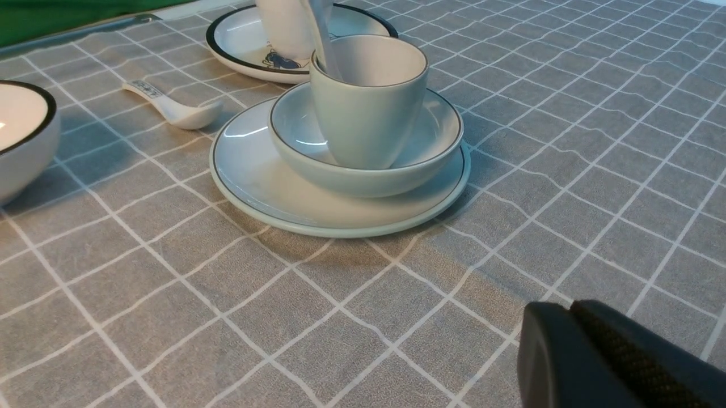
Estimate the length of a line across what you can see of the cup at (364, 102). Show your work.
Physical size ≈ 6.7 cm
Endpoints: (313, 102), (422, 102)
Apparent size = 422 - 313 = 109 px
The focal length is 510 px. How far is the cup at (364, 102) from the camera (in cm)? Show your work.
Depth = focal length · physical size / apparent size = 510 · 6.7 / 109 = 31.3 cm
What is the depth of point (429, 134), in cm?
36.6
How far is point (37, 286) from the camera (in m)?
0.280
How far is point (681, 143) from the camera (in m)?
0.430
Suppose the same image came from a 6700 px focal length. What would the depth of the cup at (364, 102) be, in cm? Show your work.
Depth = focal length · physical size / apparent size = 6700 · 6.7 / 109 = 411.8 cm
